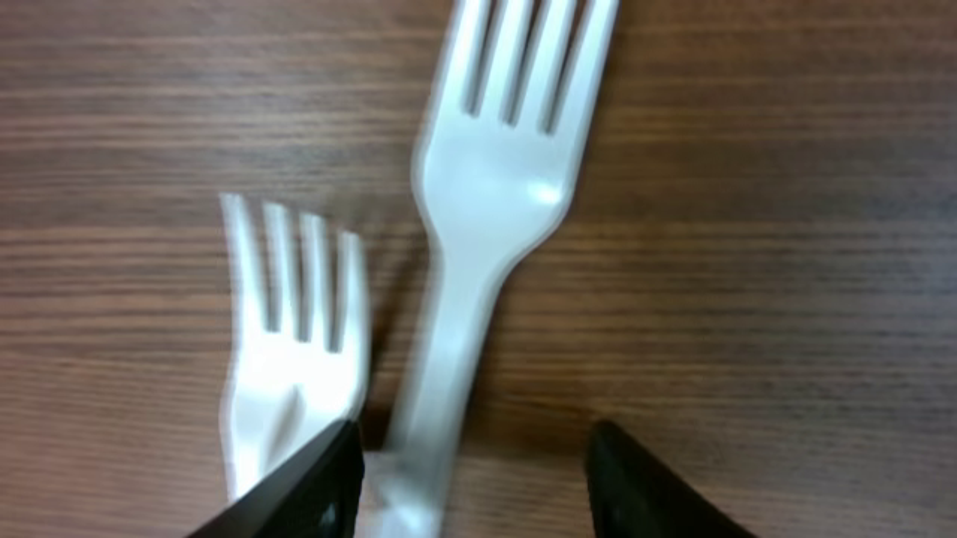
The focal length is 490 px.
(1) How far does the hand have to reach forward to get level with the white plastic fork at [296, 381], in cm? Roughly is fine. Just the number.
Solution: 1
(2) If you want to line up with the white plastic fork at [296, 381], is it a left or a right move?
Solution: left
